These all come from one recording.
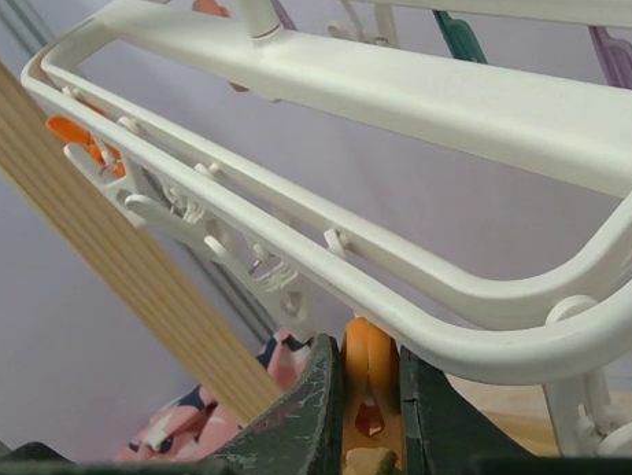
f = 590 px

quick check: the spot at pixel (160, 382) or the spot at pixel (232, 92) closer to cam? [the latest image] The spot at pixel (232, 92)
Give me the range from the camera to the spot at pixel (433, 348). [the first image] Approximately 10.8 cm
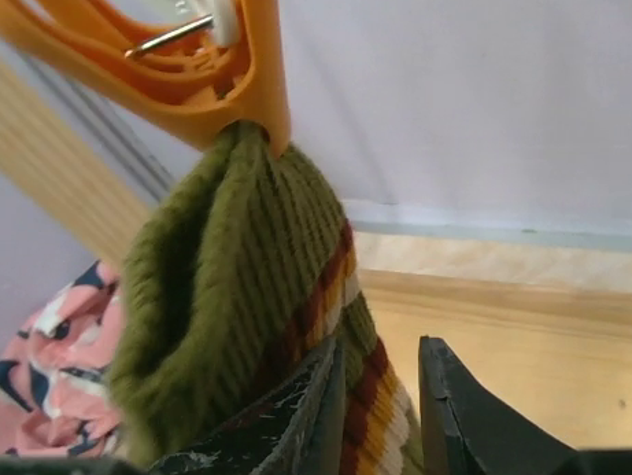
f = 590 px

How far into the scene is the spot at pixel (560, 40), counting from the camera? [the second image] Approximately 43.2 cm
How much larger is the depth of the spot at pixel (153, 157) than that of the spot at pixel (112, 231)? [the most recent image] Approximately 45.8 cm
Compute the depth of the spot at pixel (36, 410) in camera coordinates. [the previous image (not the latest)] Approximately 80.0 cm
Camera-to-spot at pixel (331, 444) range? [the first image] Approximately 8.1 cm
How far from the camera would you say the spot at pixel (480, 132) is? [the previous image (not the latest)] Approximately 15.3 cm
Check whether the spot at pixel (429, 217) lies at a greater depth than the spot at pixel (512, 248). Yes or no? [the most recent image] Yes
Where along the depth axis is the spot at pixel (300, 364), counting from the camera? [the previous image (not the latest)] Approximately 74.5 cm
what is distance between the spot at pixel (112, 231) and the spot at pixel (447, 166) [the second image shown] Approximately 33.1 cm
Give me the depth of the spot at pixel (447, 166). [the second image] Approximately 60.0 cm
